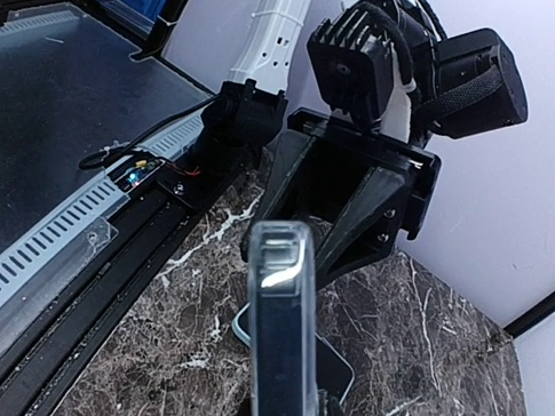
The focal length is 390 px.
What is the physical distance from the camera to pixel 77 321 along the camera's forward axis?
30.7 cm

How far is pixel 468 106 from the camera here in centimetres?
23.2

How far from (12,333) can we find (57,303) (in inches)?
2.07

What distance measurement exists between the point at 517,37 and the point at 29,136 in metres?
0.740

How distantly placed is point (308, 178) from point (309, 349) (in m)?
0.179

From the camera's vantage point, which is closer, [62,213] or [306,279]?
[306,279]

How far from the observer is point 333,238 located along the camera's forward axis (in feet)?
0.642

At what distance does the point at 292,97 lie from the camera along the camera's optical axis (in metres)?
0.688

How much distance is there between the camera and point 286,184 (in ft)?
0.703

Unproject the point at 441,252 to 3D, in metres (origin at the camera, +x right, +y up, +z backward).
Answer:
(0.344, -0.092, -0.772)

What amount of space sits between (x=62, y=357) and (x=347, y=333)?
34.6 cm

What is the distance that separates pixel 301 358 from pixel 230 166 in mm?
505

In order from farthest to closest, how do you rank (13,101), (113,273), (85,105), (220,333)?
1. (85,105)
2. (13,101)
3. (220,333)
4. (113,273)

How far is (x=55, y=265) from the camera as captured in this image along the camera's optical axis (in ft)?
1.075

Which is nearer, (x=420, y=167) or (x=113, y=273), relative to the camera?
(x=420, y=167)

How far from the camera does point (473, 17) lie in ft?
1.767

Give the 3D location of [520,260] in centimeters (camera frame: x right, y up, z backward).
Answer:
(52.3, -11.1, -73.0)

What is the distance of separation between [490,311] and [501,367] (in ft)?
0.640

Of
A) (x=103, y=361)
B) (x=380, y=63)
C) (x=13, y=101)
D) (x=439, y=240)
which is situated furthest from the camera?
(x=439, y=240)

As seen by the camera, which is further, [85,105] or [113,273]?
[85,105]

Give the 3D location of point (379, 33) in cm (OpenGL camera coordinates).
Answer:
(4.6, 7.9, -16.2)

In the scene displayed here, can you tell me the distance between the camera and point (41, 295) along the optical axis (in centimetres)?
30.1

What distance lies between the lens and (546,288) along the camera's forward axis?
74.4cm
